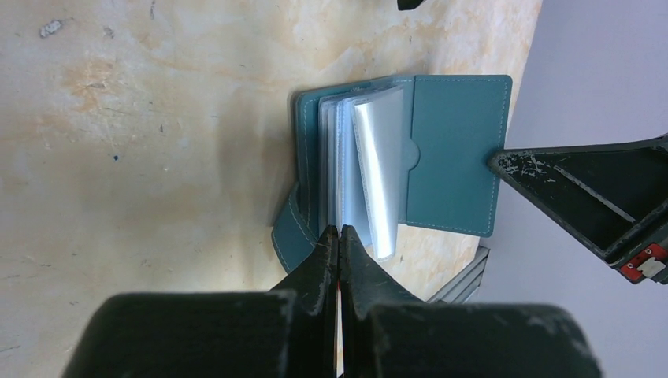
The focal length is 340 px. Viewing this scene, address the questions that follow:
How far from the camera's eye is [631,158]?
0.179m

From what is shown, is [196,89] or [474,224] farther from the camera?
[474,224]

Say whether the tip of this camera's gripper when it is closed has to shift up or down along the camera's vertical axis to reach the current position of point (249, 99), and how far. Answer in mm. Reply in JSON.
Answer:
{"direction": "up", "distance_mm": 55}

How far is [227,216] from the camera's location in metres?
0.144

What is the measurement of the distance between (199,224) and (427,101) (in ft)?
0.505

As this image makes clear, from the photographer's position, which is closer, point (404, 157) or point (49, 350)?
point (49, 350)

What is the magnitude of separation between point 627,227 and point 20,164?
0.252 meters

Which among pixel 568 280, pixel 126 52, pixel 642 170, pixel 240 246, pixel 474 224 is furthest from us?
pixel 568 280

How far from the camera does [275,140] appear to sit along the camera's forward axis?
15.3cm

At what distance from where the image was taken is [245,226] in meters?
0.153

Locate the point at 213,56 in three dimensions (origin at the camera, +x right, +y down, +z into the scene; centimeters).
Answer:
(-4.5, -4.7, 12.0)

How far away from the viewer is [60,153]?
0.094 meters

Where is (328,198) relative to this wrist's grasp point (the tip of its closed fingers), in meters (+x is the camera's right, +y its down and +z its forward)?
(-0.005, -0.014, 0.023)

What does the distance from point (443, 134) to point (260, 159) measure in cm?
12.3

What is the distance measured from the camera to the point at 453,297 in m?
0.504

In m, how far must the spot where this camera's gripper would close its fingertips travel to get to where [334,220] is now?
0.025

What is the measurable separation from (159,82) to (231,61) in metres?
0.028

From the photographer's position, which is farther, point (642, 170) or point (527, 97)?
point (527, 97)

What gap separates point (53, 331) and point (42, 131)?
62 mm

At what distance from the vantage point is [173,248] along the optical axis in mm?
128

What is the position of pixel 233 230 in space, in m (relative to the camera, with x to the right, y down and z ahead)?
(-0.046, 0.018, 0.148)

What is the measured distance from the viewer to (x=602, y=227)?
18.4cm

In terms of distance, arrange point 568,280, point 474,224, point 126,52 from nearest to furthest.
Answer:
point 126,52
point 474,224
point 568,280

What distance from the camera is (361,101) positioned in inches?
6.51

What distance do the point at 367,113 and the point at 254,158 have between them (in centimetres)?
6.0

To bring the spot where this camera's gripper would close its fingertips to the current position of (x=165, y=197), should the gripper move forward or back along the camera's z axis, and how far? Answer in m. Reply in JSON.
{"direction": "back", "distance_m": 0.029}

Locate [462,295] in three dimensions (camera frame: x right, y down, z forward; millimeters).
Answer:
(197, 172, 546)
